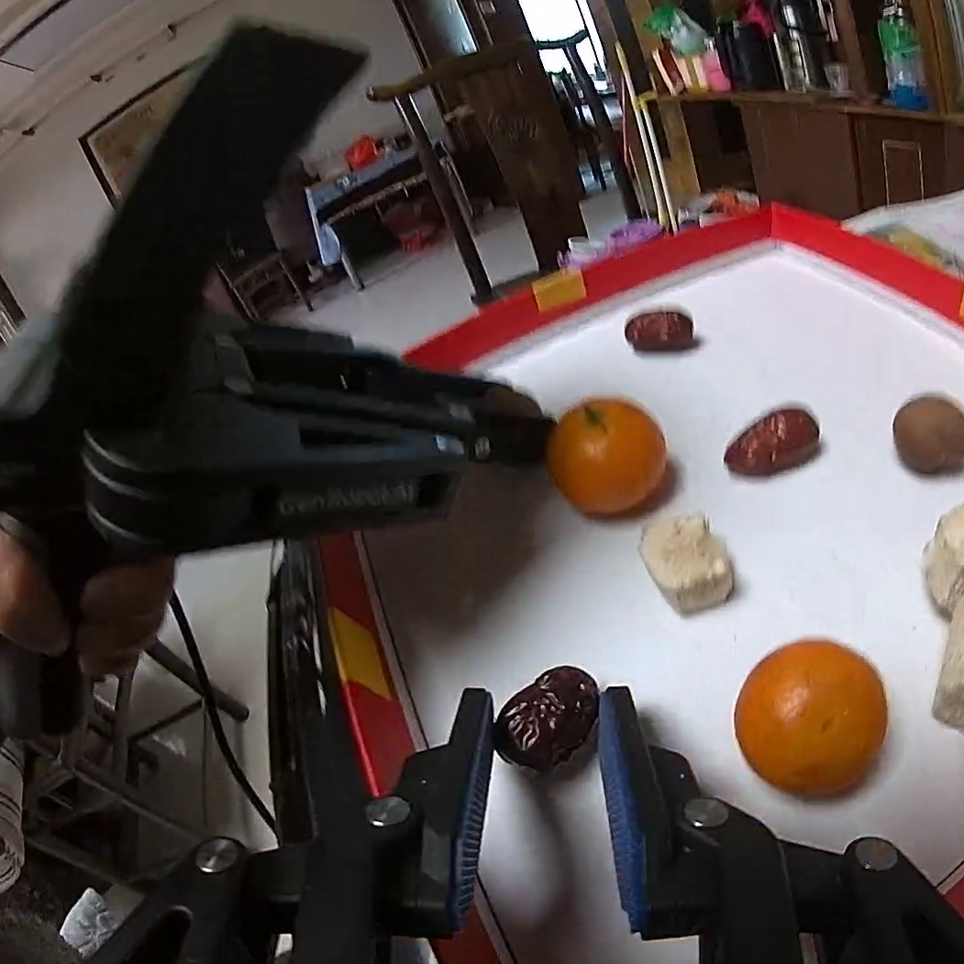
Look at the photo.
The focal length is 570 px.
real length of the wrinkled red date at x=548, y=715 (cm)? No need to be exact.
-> 3 centimeters.
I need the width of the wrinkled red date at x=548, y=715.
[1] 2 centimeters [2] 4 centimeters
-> 1
